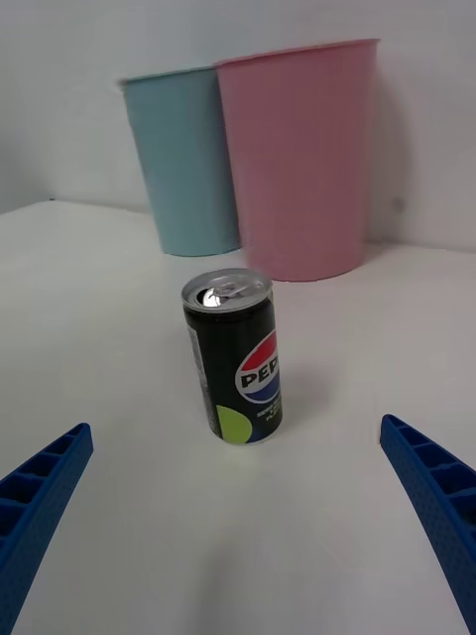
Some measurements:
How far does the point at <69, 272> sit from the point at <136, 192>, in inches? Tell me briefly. Roughly 11.9 inches in a straight line.
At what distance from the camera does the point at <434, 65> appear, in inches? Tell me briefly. Close to 15.6 inches.
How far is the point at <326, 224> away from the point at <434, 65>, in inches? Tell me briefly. Estimated: 7.7 inches.
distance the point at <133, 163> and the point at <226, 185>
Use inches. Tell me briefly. 13.4 inches or so.
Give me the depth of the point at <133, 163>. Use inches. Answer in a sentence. It's about 29.6 inches away.
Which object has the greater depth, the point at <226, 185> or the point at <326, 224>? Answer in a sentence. The point at <226, 185> is more distant.
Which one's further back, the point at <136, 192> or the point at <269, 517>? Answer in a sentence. I'd go with the point at <136, 192>.
